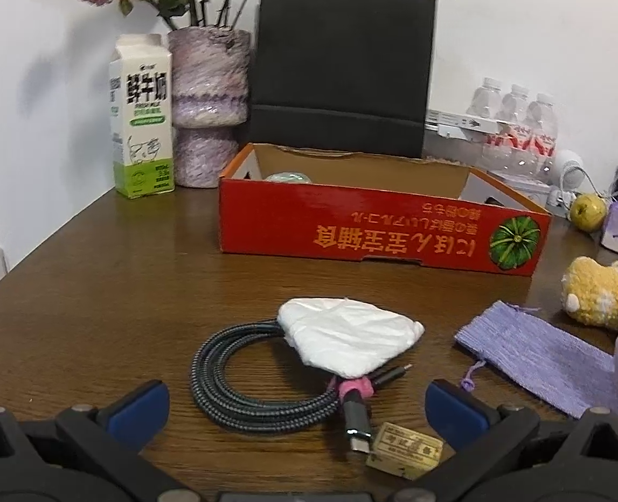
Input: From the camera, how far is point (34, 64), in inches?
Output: Around 23 in
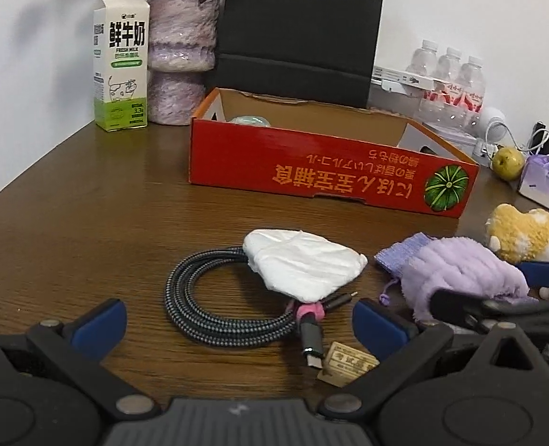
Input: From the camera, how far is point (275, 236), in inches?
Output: Around 10 in
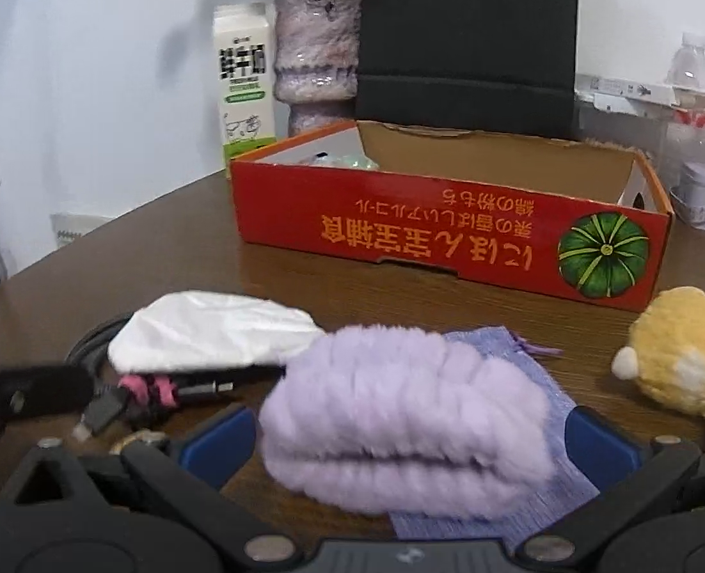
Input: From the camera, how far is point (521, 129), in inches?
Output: Around 19 in
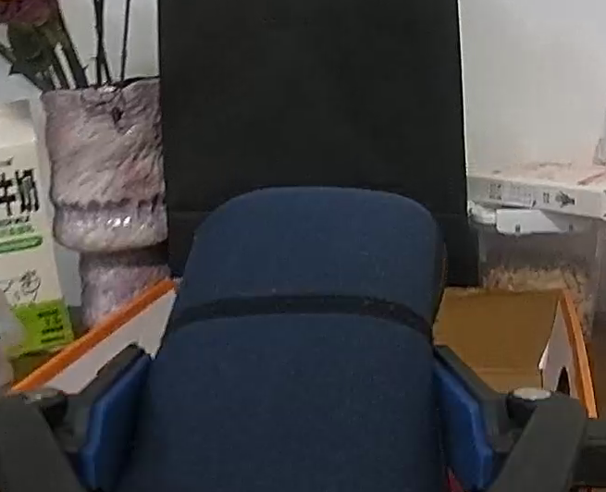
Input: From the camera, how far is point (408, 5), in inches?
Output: Around 19 in
